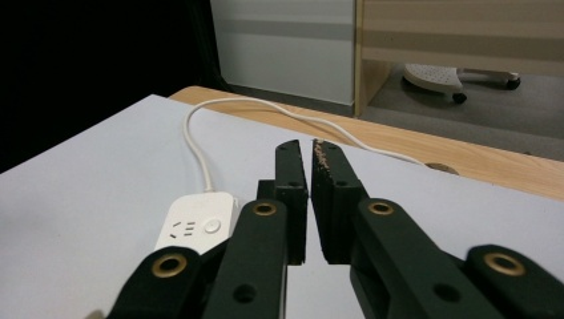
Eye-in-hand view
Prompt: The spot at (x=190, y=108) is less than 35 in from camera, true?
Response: Yes.

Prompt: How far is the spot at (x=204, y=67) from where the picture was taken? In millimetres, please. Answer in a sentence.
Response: The spot at (x=204, y=67) sits 1501 mm from the camera.

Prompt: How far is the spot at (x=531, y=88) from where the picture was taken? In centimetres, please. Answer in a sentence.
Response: The spot at (x=531, y=88) has a depth from the camera of 158 cm.

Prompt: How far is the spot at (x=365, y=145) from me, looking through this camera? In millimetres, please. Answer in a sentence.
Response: From where the picture was taken, the spot at (x=365, y=145) is about 386 mm away.

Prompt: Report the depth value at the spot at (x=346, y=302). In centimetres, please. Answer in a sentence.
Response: From the lens, the spot at (x=346, y=302) is about 23 cm away.

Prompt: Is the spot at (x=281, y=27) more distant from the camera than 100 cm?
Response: Yes.

